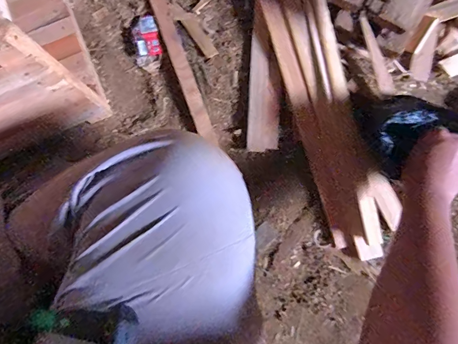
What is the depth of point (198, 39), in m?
0.675
